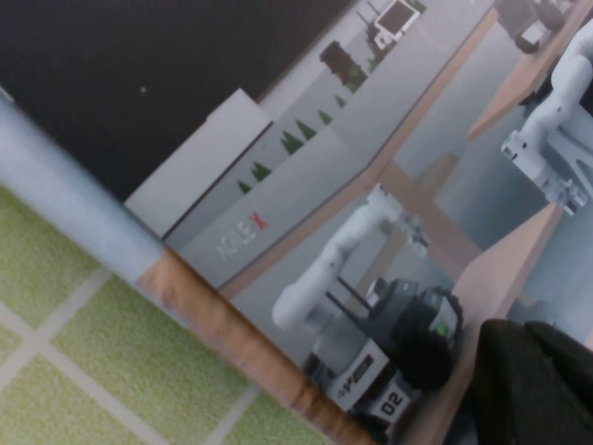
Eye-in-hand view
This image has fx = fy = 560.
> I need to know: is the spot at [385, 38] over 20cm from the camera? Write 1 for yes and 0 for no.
0
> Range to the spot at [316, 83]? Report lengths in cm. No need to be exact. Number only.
13
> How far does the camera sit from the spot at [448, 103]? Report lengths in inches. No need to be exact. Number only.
5
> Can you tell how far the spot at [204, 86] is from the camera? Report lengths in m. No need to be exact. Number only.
0.12
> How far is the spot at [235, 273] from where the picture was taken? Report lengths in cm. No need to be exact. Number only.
12
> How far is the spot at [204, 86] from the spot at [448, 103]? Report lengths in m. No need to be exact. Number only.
0.06
